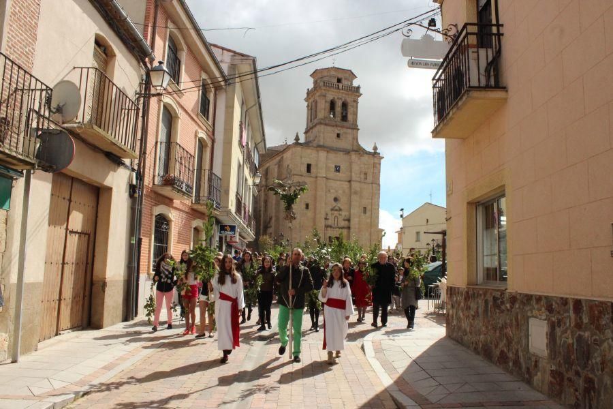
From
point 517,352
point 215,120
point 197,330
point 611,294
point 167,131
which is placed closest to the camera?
point 611,294

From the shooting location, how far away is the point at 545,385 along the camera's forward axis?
5.78m

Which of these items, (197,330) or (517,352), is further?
(197,330)

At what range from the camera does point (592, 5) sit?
5121mm

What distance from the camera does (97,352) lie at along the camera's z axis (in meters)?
7.97

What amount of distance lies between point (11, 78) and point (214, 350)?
17.3 ft

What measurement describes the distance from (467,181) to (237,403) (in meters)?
5.78

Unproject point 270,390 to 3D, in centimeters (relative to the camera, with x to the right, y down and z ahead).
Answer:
(-44, 231, 614)

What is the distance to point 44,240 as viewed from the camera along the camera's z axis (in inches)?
316

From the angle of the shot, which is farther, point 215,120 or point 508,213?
point 215,120

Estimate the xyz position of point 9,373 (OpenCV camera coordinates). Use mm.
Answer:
(-3739, 2128, 6230)

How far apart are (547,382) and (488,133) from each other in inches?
156

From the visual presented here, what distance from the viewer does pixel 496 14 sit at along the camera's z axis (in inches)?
316

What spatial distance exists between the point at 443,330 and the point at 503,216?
13.4 ft

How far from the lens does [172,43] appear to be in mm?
14969

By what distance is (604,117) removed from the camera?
482 centimetres

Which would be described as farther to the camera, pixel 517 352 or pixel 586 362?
pixel 517 352

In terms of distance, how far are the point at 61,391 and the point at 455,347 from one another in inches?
246

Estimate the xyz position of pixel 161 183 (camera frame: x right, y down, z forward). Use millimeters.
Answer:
(-3987, -572, 13648)

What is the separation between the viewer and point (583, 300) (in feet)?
16.5

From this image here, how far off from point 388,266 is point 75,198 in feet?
23.5

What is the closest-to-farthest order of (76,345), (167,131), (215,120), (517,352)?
(517,352) < (76,345) < (167,131) < (215,120)

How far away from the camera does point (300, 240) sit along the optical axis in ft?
204
